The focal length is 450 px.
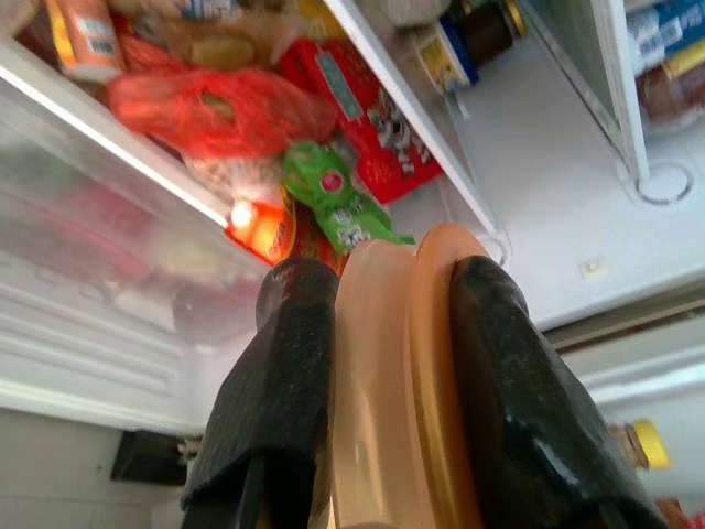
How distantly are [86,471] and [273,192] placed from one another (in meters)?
0.44

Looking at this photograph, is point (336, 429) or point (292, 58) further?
point (292, 58)

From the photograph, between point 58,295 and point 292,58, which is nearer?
point 292,58

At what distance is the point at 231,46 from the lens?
377 millimetres

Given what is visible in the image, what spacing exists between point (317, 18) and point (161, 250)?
0.29m

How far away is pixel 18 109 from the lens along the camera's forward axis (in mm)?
336

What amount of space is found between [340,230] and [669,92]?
1.041ft

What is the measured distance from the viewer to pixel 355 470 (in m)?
0.06

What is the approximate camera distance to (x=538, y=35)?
22.09 inches

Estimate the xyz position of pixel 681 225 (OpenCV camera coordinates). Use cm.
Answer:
(30.0, -3.7, 40.9)

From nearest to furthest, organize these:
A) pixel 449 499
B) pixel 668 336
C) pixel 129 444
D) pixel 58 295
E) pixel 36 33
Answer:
pixel 449 499 → pixel 36 33 → pixel 668 336 → pixel 58 295 → pixel 129 444

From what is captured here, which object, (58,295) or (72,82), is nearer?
(72,82)

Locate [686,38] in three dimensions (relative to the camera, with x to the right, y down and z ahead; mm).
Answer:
(245, -168, 330)

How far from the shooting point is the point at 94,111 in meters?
0.33

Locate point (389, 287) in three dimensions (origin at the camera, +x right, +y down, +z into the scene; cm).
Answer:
(0.6, 0.4, 8.4)

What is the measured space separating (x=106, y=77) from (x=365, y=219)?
0.817ft

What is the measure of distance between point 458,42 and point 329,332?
57.1 centimetres

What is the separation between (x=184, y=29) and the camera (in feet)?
1.20

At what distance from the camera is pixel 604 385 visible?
15.82 inches

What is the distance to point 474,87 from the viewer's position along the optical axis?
59.1 centimetres

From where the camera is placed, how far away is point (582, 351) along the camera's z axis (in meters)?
0.43

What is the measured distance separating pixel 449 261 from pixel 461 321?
2.2 cm

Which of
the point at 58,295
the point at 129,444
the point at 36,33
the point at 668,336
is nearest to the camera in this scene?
the point at 36,33
